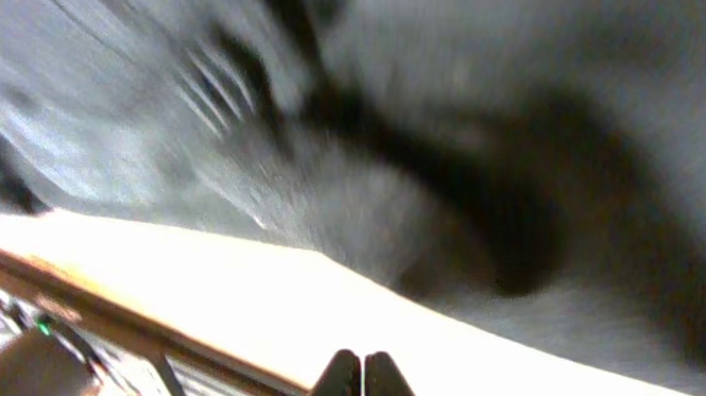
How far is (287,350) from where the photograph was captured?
258mm

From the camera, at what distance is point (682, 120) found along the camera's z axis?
105 millimetres

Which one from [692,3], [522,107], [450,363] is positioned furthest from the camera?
[450,363]

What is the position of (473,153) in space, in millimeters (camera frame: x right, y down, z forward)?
(33, -12, 128)

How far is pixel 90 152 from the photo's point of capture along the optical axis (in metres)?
0.20

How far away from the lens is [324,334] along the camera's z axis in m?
0.23

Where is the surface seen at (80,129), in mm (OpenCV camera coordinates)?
(-113, -28, 195)

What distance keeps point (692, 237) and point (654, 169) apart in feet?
0.07

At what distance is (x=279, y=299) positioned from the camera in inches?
9.15

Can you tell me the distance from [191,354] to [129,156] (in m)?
0.17

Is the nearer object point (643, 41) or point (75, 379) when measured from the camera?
point (643, 41)

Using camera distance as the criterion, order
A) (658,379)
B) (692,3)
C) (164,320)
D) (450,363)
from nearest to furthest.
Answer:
(692,3), (658,379), (450,363), (164,320)

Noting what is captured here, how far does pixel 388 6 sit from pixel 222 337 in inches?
9.22

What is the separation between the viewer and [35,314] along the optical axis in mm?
347

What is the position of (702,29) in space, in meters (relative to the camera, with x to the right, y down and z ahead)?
(0.072, -0.035, 0.095)

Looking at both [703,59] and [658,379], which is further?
[658,379]

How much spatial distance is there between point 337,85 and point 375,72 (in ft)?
0.04

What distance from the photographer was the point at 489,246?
140mm

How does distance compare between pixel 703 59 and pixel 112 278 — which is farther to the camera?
pixel 112 278

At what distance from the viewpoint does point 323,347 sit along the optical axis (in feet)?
0.79

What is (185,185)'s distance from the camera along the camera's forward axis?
0.613 feet

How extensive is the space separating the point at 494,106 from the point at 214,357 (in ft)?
0.83

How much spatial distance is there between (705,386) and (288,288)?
0.16 metres
